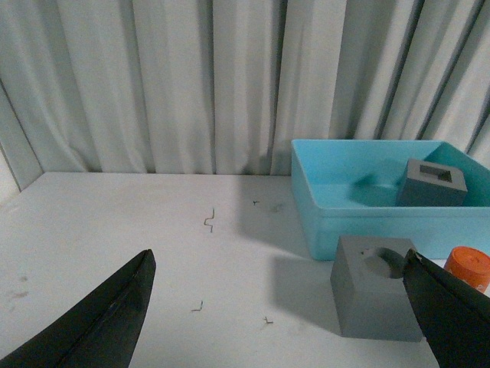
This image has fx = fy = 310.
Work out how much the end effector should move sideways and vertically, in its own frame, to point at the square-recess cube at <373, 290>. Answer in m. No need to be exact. Move the gripper 0.12 m to the right and 0.18 m down.
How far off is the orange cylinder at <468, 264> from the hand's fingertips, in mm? Close to 354 mm.
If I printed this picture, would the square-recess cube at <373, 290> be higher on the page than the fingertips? No.
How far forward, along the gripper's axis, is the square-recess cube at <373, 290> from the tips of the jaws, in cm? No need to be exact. 14 cm forward.
